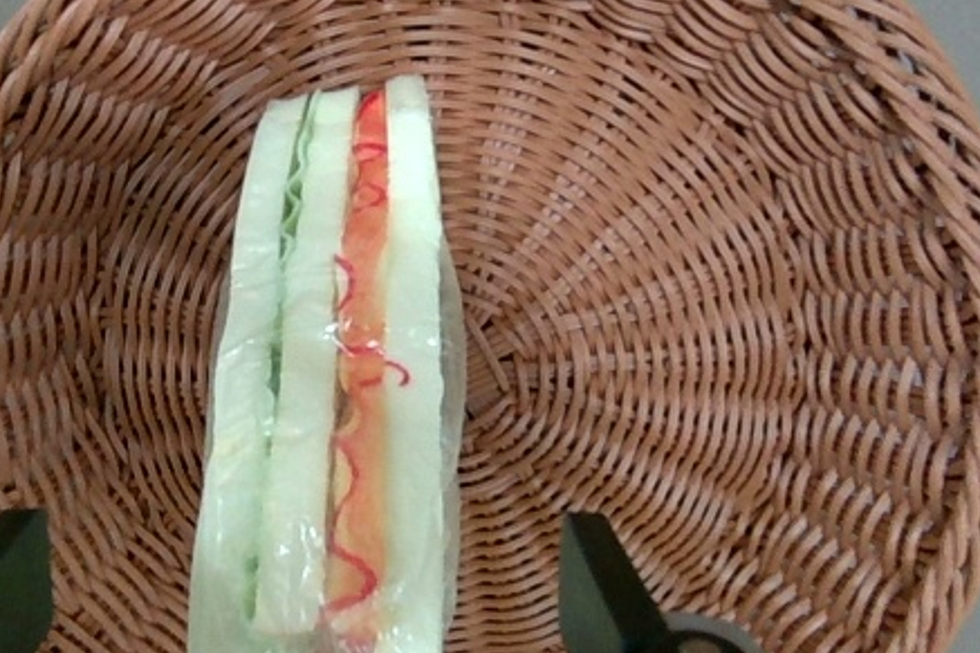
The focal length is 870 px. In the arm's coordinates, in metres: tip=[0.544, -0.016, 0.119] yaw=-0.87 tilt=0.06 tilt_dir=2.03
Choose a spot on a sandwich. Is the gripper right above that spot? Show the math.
Sandwich: at (328, 373)
Going straight down, the gripper lands at: (314, 514)
Gap right in the image ≈ 0.000 m
Gap up in the image ≈ 0.022 m
Image right, in the arm's axes = (cos(yaw), sin(yaw)) = (cos(-0.87), sin(-0.87)) = (0.645, -0.764)
Image up, in the arm's axes = (-sin(yaw), cos(yaw)) = (0.764, 0.645)
Move = gap right * image right + gap up * image up = 0.000 * (0.645, -0.764) + 0.022 * (0.764, 0.645) = (0.017, 0.014) m
New position = tip + move = (0.544, -0.016) + (0.017, 0.014) = (0.561, -0.002) m
Distance to move = sqrt(0.017^2 + 0.014^2) = 0.022 m
Lined up (within 0.02 m)? 0.022 >= 0.02, so no
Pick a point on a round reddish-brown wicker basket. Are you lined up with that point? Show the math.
Round reddish-brown wicker basket: at (729, 261)
Going straight down, the gripper lands at: (314, 514)
Gap right in the image ≈ 0.110 m
Gap up in the image ≈ 0.033 m
Image right, in the arm's axes = (cos(yaw), sin(yaw)) = (cos(-0.87), sin(-0.87)) = (0.645, -0.764)
Image up, in the arm's axes = (-sin(yaw), cos(yaw)) = (0.764, 0.645)
Move = gap right * image right + gap up * image up = 0.110 * (0.645, -0.764) + 0.033 * (0.764, 0.645) = (0.096, -0.063) m
New position = tip + move = (0.544, -0.016) + (0.096, -0.063) = (0.640, -0.079) m
Distance to move = sqrt(0.096^2 + (-0.063)^2) = 0.115 m
Lined up (within 0.02 m)? 0.115 >= 0.02, so no
